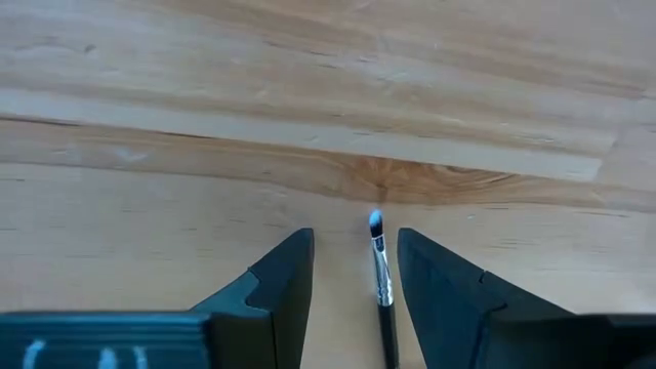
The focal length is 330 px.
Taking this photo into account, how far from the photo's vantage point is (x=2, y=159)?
0.286ft

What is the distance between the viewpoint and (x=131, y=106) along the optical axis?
0.086 meters

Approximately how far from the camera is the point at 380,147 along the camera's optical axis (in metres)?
0.103

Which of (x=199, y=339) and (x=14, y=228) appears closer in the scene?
(x=199, y=339)

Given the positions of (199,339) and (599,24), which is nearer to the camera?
(199,339)

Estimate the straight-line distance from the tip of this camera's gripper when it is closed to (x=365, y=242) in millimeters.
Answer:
11

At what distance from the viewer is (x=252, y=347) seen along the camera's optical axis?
45mm

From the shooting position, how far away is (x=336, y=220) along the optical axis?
11.4 cm

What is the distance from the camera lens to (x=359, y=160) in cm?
10.4

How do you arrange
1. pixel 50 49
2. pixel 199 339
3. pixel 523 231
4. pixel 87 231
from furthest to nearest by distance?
pixel 523 231, pixel 87 231, pixel 50 49, pixel 199 339

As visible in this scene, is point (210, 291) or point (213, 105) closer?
point (213, 105)

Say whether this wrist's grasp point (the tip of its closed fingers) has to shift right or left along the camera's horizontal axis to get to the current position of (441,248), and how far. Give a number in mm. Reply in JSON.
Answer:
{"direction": "right", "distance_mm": 20}

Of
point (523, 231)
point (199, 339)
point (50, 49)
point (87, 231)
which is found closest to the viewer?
point (199, 339)

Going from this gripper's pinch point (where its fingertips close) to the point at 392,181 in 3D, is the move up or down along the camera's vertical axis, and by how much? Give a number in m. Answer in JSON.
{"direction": "up", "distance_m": 0.021}

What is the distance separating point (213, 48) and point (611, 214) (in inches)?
6.27

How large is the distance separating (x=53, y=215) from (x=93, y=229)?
0.43 inches

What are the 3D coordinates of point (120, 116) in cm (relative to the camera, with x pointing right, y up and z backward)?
(-5.5, 1.9, -8.7)

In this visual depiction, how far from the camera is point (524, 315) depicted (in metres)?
0.057

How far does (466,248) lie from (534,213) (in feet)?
0.095

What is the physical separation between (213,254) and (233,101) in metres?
0.053

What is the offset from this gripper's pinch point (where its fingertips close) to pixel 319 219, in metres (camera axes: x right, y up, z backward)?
(-0.014, 0.008, -0.003)

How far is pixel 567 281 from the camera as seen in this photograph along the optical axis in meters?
0.149

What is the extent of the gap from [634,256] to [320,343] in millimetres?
147

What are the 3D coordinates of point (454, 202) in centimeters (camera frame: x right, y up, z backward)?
(4.4, -0.5, -11.8)

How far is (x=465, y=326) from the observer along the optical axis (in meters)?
0.065

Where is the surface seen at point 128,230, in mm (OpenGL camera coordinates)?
(-63, -13, -103)

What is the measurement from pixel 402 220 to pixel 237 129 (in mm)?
64
